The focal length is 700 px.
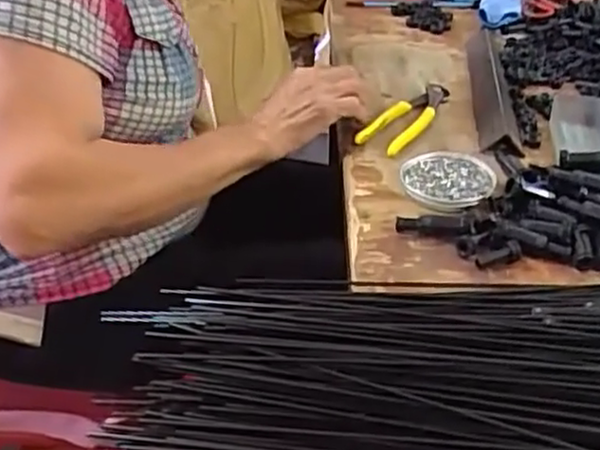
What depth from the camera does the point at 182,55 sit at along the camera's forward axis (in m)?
0.76

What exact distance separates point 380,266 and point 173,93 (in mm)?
306

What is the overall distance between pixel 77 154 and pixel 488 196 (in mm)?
355

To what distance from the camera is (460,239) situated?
58.7 centimetres

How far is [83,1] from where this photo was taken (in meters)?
0.61

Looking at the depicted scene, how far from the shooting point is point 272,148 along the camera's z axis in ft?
2.25

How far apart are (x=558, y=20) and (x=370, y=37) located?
0.27 m

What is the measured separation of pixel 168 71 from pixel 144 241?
7.07 inches

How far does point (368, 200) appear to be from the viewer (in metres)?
0.65

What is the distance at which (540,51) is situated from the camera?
0.90m

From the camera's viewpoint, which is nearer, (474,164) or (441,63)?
(474,164)

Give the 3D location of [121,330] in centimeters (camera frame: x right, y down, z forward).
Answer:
(-17.2, 10.4, 73.4)

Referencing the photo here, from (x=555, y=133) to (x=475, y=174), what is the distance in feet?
0.51

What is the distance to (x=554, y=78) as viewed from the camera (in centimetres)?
86.2

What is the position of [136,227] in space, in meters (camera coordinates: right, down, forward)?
(-0.136, 0.002, 0.628)

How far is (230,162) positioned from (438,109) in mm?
274

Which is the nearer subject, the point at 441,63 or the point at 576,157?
the point at 576,157

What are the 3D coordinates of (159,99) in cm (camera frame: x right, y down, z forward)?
(-13.6, -12.6, 72.5)

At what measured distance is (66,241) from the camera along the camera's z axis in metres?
0.59

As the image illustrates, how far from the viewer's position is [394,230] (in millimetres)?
610
